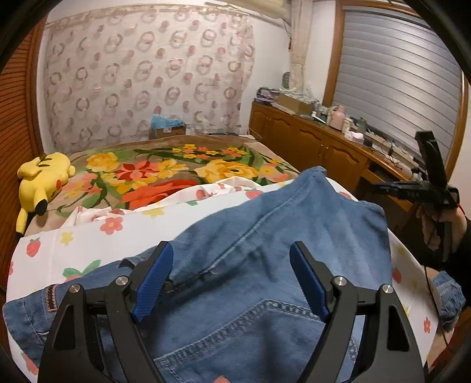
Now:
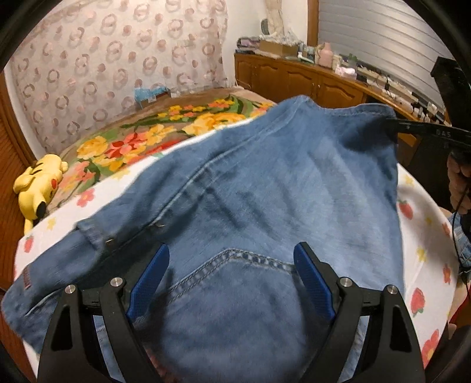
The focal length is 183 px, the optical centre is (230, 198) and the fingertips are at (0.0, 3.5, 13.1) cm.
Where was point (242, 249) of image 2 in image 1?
[277, 300]
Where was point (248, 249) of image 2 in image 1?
[281, 300]
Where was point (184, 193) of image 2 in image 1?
[237, 247]
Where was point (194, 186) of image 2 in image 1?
[246, 242]
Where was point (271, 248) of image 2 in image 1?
[300, 299]
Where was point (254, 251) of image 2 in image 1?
[287, 301]
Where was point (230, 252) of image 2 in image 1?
[268, 302]
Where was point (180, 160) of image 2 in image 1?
[231, 218]
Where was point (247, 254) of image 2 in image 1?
[281, 304]
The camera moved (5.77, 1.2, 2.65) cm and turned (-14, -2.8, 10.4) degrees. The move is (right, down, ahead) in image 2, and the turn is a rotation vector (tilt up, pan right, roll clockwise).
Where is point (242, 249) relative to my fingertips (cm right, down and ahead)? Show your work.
In image 1: (277, 300)
Lens distortion: too large to triangulate
Depth by eye ≈ 13.9 cm
Right of the camera ≈ 0.9 cm
Down from the camera ≈ 4.1 cm
From the fingertips = (right, down, depth) - fingertips = (0.9, 4.1, 13.9) - (0.0, 3.5, 13.1) = (0.9, 0.6, 0.8) cm
Between the fingers? maybe
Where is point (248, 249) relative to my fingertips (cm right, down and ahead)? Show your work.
In image 1: (281, 300)
Lens distortion: too large to triangulate
Depth by eye ≈ 14.0 cm
Right of the camera = (x - centre x) × depth / focal length = (248 - 230) × 14.0 / 183 = 1.4 cm
Down from the camera = (y - centre y) × depth / focal length = (249 - 198) × 14.0 / 183 = 3.9 cm
From the fingertips = (right, down, depth) - fingertips = (1.4, 3.9, 14.0) - (0.0, 3.5, 13.1) = (1.4, 0.4, 0.9) cm
Between the fingers? maybe
